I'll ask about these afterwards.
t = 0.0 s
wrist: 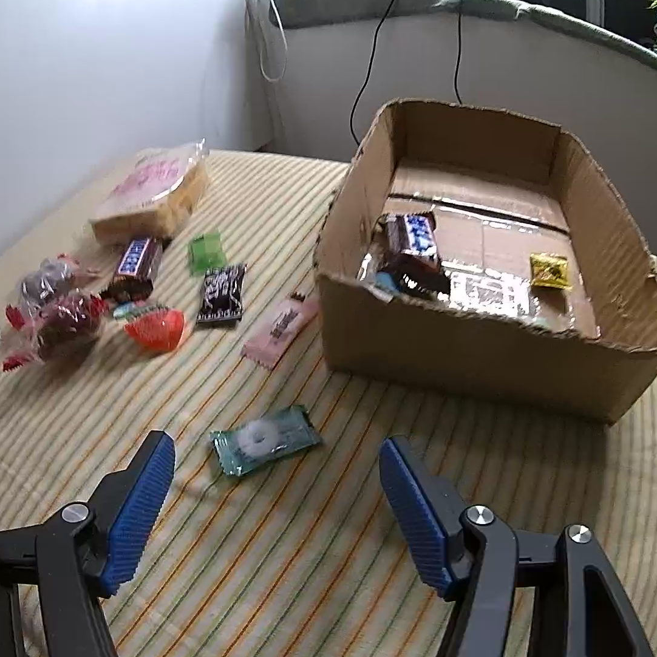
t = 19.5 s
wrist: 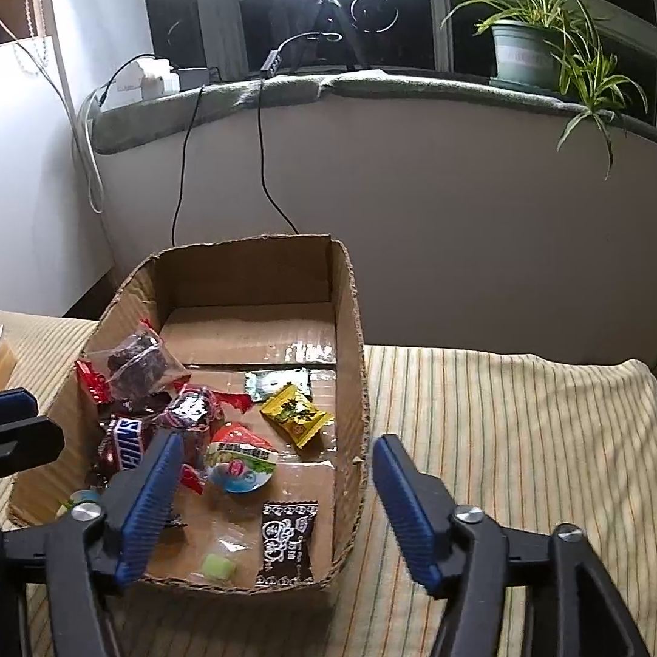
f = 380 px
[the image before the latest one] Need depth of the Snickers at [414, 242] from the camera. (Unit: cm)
19.3 centimetres

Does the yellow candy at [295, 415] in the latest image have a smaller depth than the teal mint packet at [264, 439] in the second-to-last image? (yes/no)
no

